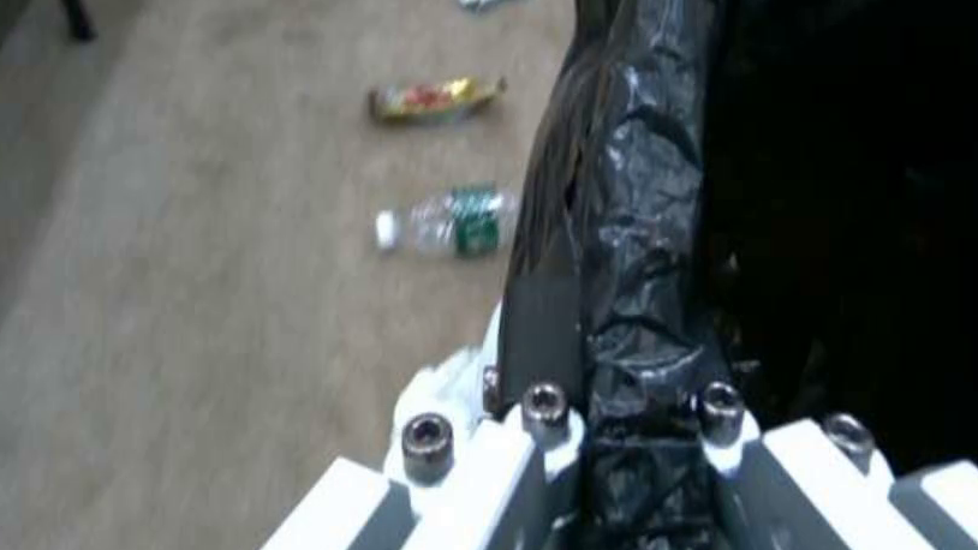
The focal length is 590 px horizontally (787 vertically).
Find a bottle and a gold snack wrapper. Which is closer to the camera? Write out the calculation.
Bottle: pixel (466, 222), depth ~ 69.8 cm
Gold snack wrapper: pixel (458, 96), depth ~ 85.8 cm
Compare the depths: 69.8 < 85.8
Closer: bottle
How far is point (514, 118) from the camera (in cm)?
88.7
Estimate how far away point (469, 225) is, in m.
0.70
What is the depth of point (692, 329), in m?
0.10
